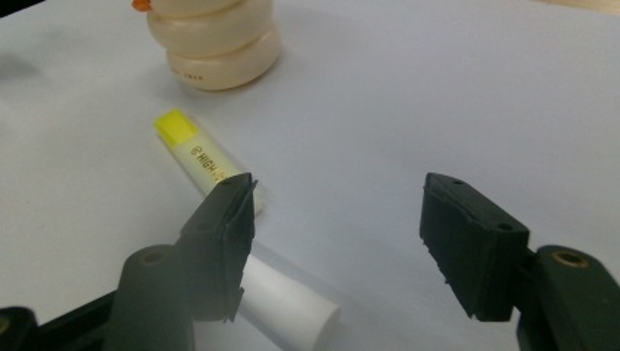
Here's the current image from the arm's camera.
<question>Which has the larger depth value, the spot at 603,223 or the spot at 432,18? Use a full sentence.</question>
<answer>Seen from the camera, of the spot at 603,223 and the spot at 432,18 the further one is the spot at 432,18.</answer>
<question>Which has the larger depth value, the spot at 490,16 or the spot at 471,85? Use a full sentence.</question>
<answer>Seen from the camera, of the spot at 490,16 and the spot at 471,85 the further one is the spot at 490,16.</answer>
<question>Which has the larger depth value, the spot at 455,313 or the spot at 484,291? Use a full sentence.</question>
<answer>Seen from the camera, of the spot at 455,313 and the spot at 484,291 the further one is the spot at 455,313.</answer>
